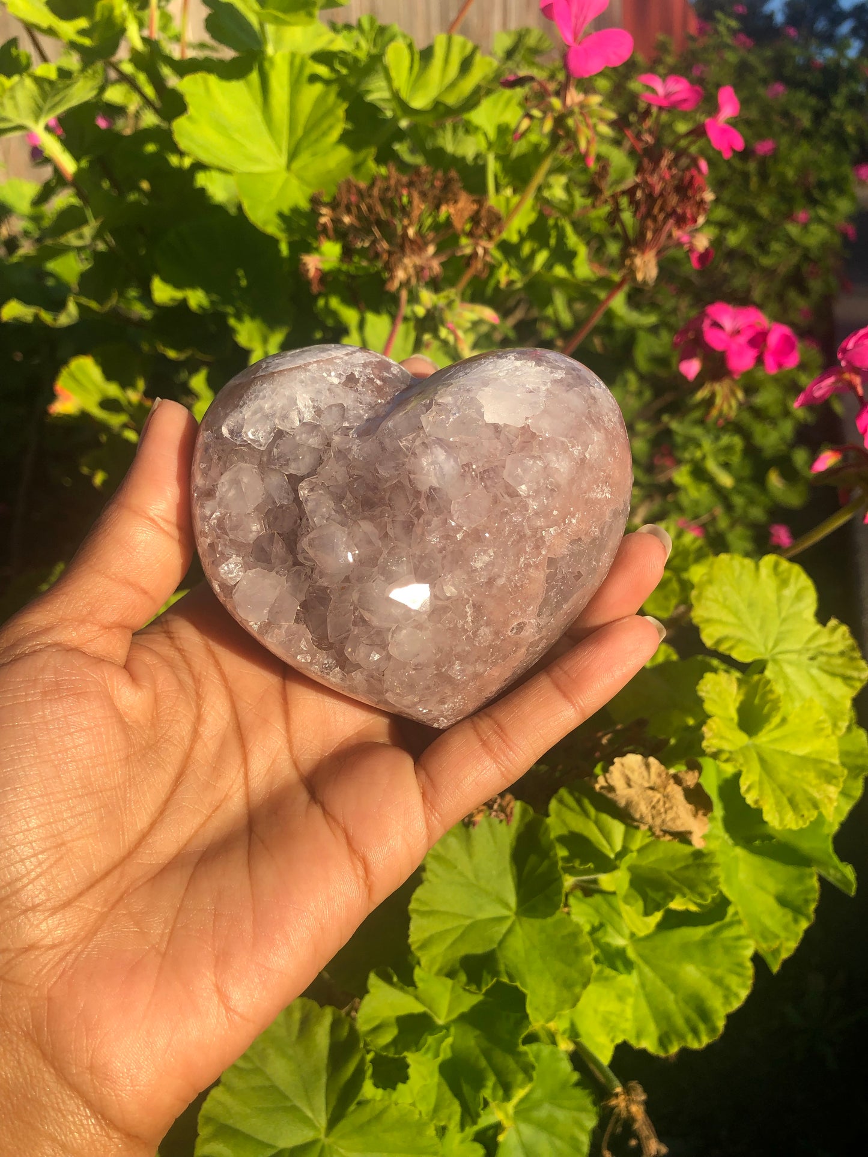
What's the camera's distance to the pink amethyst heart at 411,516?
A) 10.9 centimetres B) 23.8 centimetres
B)
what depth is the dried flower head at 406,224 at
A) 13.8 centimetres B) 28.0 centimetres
B)
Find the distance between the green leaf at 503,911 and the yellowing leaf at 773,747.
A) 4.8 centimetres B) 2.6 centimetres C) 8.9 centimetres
C)
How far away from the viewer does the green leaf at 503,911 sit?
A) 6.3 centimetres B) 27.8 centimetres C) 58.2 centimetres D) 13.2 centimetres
B)
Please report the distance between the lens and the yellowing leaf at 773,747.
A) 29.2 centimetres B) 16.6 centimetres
A)
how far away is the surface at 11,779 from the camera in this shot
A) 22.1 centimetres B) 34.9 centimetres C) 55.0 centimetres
A)
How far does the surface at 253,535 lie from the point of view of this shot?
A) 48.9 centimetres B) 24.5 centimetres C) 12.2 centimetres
B)
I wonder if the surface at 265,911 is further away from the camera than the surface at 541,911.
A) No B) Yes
A)
